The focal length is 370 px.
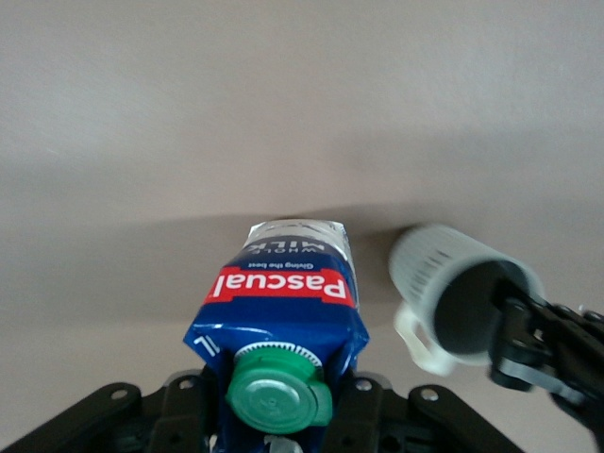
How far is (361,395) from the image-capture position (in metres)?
0.110

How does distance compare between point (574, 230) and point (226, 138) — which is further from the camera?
point (574, 230)

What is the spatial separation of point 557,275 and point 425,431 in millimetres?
332

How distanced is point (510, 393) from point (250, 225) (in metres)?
0.333

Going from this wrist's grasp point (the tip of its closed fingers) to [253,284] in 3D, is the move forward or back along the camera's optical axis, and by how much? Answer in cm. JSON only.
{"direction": "back", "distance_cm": 2.3}

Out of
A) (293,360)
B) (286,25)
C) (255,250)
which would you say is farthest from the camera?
(286,25)

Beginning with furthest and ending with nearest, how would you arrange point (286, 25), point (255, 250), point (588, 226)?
point (588, 226) → point (286, 25) → point (255, 250)

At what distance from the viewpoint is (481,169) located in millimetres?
321

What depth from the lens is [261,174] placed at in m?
0.310

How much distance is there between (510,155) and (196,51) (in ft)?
0.907

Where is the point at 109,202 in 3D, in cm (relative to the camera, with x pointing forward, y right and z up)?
(30.9, -16.6, 2.4)

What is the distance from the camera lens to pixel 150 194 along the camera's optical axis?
1.014 feet

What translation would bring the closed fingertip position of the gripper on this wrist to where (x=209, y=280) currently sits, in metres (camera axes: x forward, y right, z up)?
(0.170, -0.077, 0.016)

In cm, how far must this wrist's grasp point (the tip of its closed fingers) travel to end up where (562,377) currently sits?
14.6

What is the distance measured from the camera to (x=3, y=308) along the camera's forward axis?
329 mm

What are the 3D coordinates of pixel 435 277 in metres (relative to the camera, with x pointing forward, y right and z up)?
(0.244, 0.087, -0.032)

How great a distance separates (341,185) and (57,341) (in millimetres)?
302

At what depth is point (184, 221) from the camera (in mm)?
317

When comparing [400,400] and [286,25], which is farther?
[286,25]

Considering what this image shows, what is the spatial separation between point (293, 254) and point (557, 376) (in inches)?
6.07

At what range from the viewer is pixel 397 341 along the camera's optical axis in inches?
14.36

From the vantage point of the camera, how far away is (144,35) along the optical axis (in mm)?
275

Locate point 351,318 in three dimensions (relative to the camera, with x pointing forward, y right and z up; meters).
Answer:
(0.124, 0.016, -0.030)

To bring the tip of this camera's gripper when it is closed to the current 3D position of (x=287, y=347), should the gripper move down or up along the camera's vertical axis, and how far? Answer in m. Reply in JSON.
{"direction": "up", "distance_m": 0.024}

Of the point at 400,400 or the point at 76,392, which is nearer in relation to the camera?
the point at 400,400

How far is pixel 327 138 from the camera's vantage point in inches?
12.02

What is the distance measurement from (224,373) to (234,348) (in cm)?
1.0
